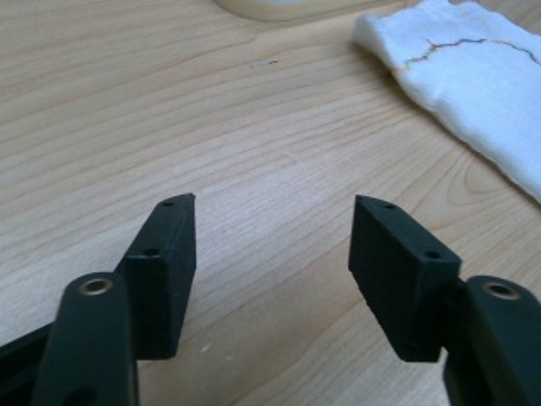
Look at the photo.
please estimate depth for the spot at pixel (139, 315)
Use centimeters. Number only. 7.0
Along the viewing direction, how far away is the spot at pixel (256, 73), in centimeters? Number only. 18.4
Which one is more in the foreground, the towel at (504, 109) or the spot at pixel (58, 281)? spot at pixel (58, 281)
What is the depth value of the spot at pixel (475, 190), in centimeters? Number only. 17.3
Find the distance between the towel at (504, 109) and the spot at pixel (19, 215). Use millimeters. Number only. 226
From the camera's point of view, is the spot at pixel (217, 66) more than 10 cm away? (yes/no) Yes.
